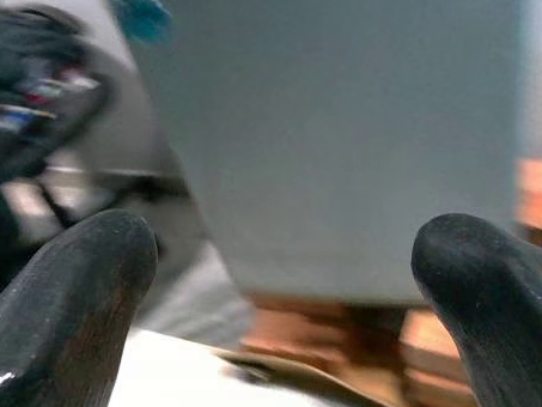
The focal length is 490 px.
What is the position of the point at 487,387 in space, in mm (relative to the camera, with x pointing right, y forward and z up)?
(36, 81, -31)

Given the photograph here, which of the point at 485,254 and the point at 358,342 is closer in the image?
the point at 485,254

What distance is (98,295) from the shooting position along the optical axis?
70 millimetres

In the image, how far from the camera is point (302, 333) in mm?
919

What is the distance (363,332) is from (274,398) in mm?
216

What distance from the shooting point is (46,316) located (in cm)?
6.2

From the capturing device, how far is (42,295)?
65 mm

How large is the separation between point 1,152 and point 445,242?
3.631ft

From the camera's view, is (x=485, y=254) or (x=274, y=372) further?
(x=274, y=372)

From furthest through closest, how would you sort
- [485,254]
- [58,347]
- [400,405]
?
1. [400,405]
2. [485,254]
3. [58,347]

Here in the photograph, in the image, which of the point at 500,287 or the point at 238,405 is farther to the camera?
the point at 238,405

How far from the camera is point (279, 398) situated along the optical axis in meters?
0.939

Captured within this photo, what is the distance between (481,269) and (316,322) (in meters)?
0.879

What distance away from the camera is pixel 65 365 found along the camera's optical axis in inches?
2.40

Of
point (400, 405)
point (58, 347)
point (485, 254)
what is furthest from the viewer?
point (400, 405)

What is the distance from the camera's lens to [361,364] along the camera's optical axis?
899 mm

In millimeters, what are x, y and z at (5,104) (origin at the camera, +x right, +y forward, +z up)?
(-576, 1032, 213)

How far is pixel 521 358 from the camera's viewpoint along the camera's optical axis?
7.0cm

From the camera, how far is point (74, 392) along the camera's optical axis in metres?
0.065

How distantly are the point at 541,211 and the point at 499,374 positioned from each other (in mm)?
864

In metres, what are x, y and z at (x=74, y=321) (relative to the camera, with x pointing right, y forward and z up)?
(-0.026, 0.064, -0.016)

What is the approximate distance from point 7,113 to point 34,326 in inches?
44.27
